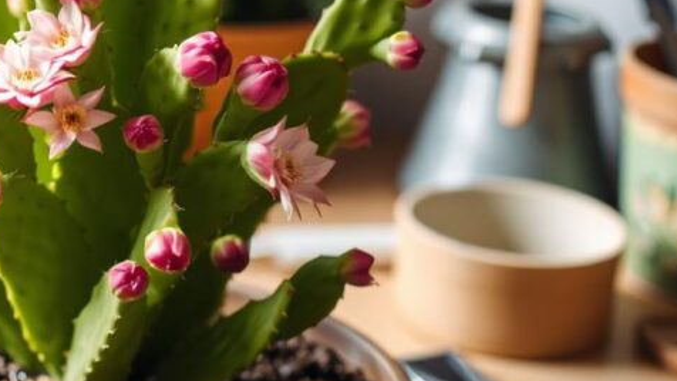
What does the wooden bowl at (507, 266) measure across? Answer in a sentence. Measured across, the wooden bowl at (507, 266) comes to 11.1 cm.
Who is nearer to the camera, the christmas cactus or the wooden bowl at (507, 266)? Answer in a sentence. Of the christmas cactus and the wooden bowl at (507, 266), the one in front from the camera's view is the christmas cactus.
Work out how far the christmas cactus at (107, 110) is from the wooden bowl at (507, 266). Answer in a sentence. Between the christmas cactus at (107, 110) and the wooden bowl at (507, 266), the distance is 34.3 cm.
